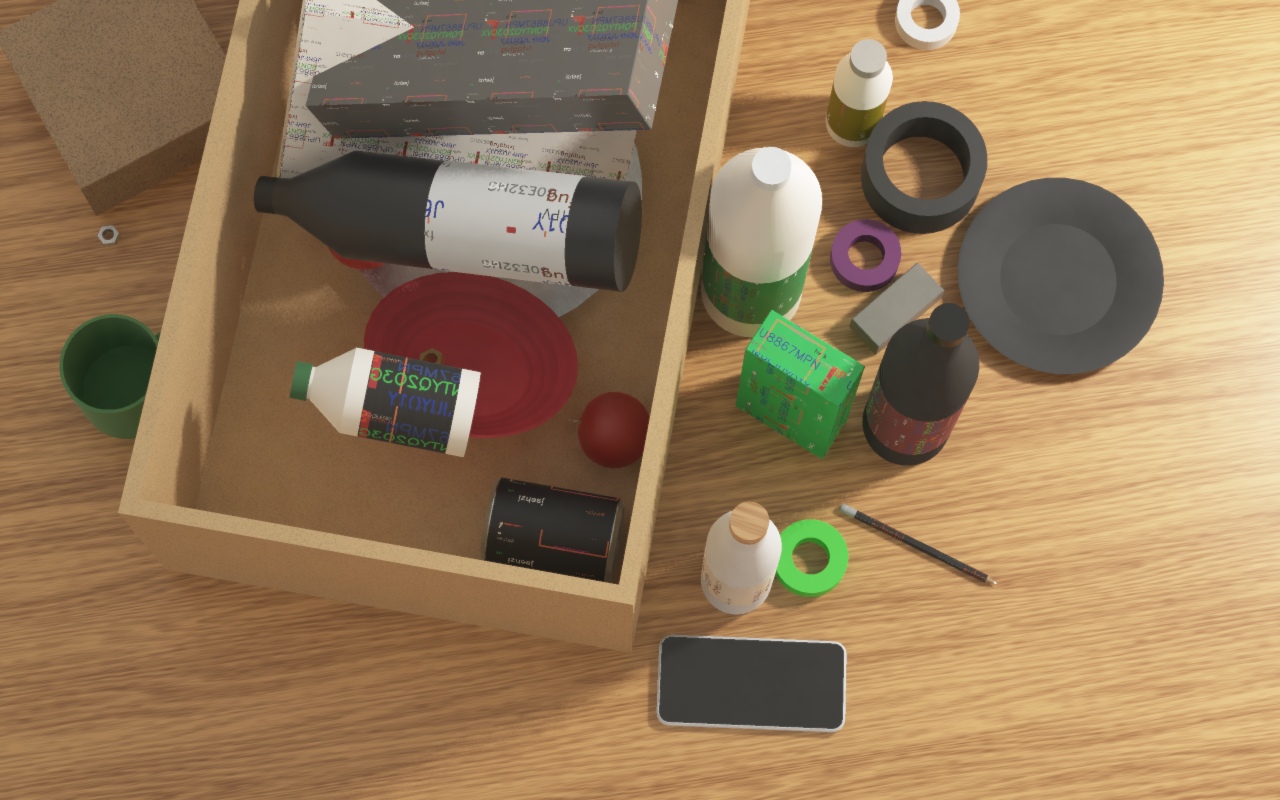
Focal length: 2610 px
**Question:** The pencil @ x=915, y=543 — depth? Report lengths in feet.
**Answer:** 7.3 ft

**Question:** how far is the box @ x=797, y=384 from the bottle @ x=392, y=399 in real life
Report lengths in feet.
**Answer:** 1.1 ft

**Question:** is the bottle @ x=392, y=399 closer than 2.8 ft to the camera
(Y/N)
**Answer:** N

**Question:** What's the distance between the surface at x=973, y=400 and the surface at x=495, y=543? Report lengths in feet.
**Answer:** 1.4 ft

**Question:** How far into the scene is the plate @ x=1060, y=275, counting from the camera? Report lengths in feet.
**Answer:** 7.5 ft

